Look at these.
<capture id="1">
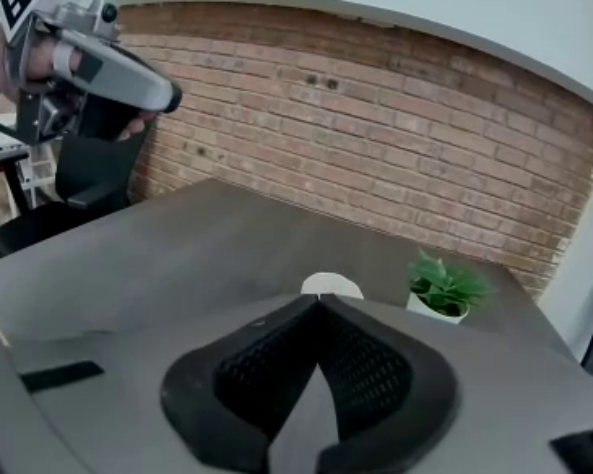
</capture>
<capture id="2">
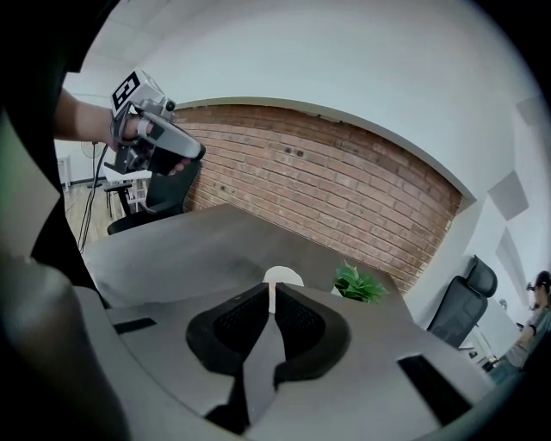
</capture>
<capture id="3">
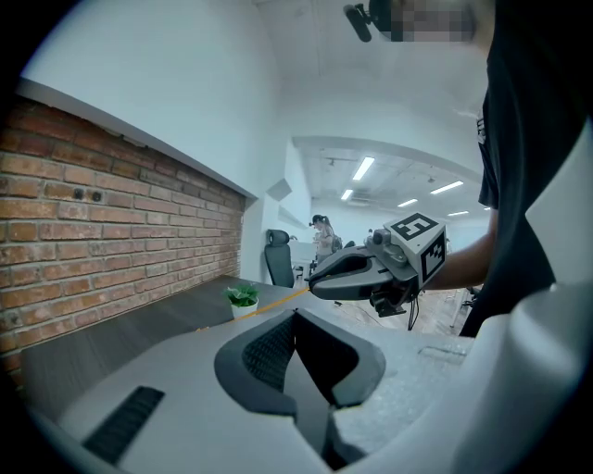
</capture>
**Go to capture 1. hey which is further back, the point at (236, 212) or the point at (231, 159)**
It's the point at (231, 159).

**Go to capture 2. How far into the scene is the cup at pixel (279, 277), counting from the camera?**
Roughly 32.1 cm from the viewpoint.

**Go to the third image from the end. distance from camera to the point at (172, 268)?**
It's about 48.3 cm away.

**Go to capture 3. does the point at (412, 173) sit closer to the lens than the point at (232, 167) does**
no

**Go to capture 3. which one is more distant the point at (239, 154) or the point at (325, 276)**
The point at (239, 154), I'd say.

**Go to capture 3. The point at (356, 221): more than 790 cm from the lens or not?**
no

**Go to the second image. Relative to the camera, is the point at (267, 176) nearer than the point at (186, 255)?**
no

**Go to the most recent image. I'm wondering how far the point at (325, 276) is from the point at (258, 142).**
They're about 126.7 cm apart.

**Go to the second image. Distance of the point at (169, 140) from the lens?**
Somewhere near 12.6 cm.

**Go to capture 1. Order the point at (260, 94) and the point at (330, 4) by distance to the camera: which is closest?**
The closer one is the point at (330, 4).

